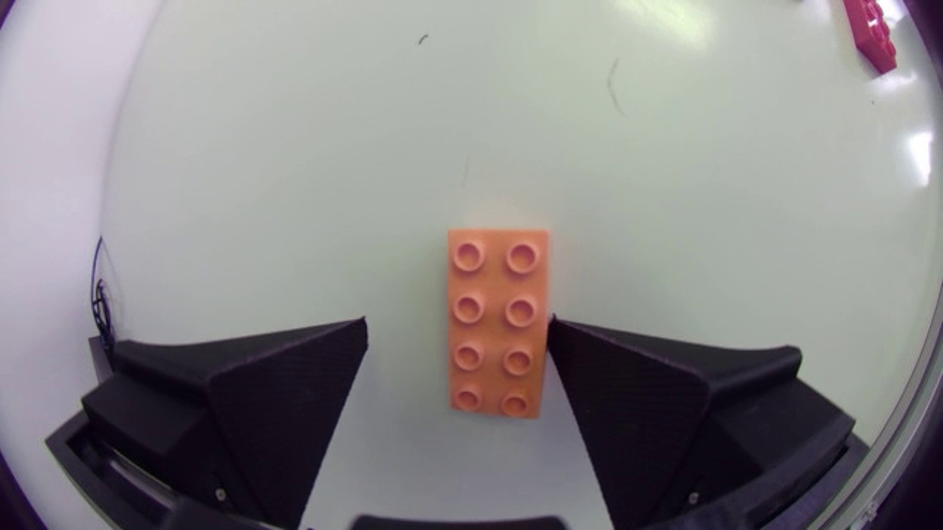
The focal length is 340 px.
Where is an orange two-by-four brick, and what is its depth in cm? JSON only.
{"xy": [498, 320], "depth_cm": 10.0}
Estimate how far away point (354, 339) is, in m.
0.105
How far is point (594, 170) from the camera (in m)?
0.104
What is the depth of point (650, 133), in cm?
9.7
